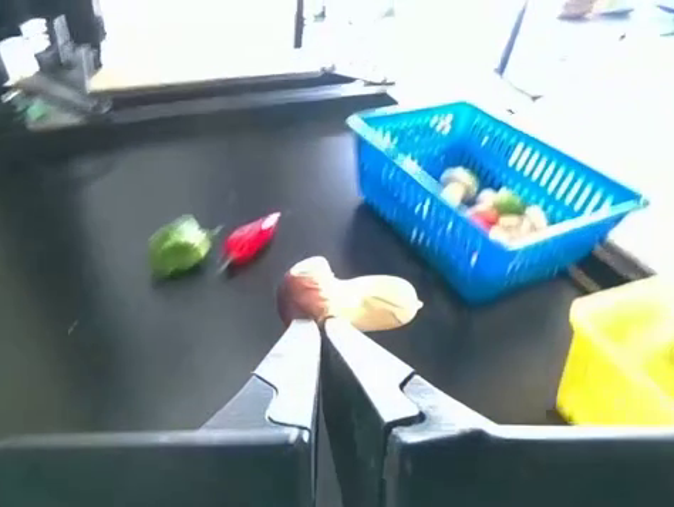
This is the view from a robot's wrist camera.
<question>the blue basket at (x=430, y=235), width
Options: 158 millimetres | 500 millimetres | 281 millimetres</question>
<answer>158 millimetres</answer>
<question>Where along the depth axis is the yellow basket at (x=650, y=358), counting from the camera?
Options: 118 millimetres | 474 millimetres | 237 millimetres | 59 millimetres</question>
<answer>237 millimetres</answer>
